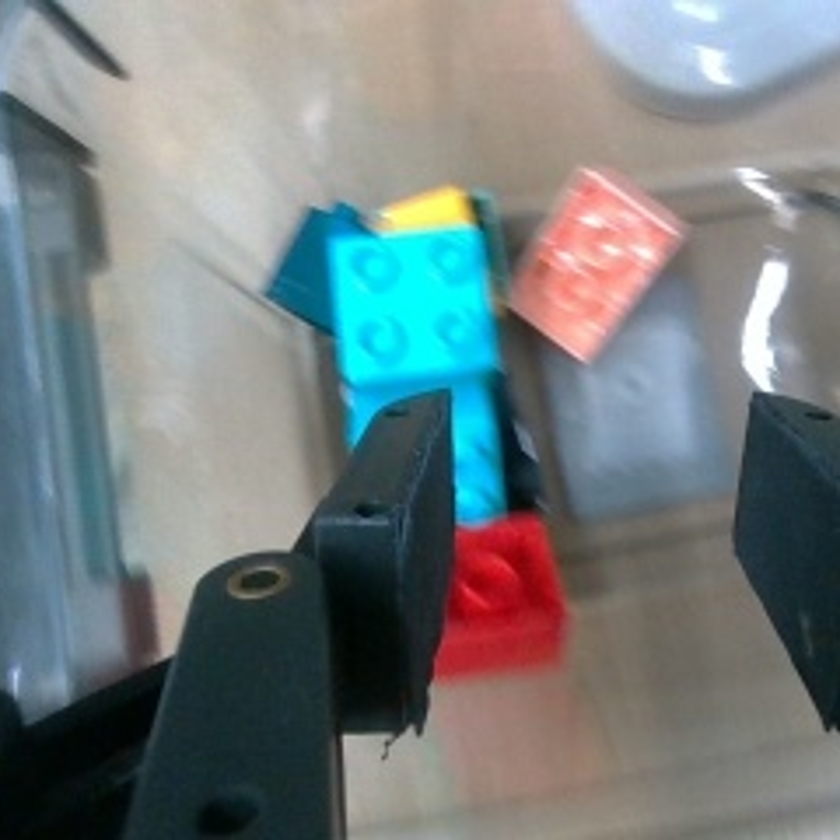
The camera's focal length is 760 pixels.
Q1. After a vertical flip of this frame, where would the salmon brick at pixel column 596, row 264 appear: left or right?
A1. Right.

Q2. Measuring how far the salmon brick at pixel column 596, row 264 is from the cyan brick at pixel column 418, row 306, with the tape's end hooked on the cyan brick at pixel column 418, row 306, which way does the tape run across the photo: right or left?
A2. Right.

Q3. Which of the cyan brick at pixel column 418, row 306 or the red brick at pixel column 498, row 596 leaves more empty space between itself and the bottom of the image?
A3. The cyan brick.

